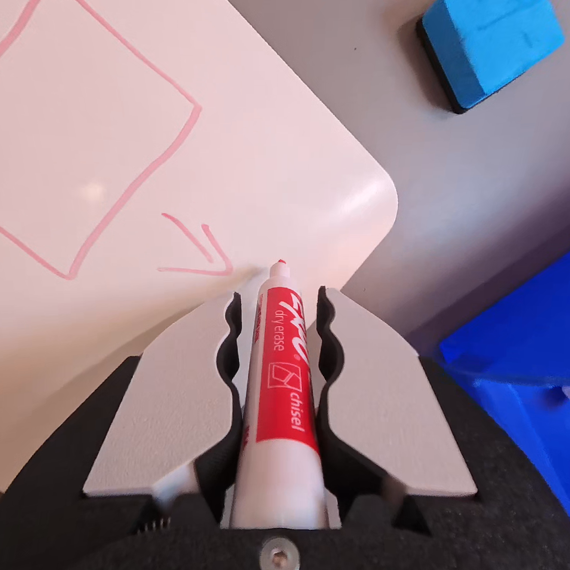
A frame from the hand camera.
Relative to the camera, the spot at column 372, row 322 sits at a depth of 11 centimetres.
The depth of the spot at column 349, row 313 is 11 centimetres.
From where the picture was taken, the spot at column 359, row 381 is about 8 centimetres away.
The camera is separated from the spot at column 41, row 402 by 15 centimetres.
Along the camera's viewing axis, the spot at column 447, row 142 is 19 centimetres out.
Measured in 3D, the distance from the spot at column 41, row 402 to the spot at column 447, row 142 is 23 centimetres.
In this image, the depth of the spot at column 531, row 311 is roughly 16 centimetres.
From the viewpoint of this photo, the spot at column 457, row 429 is 7 centimetres away.
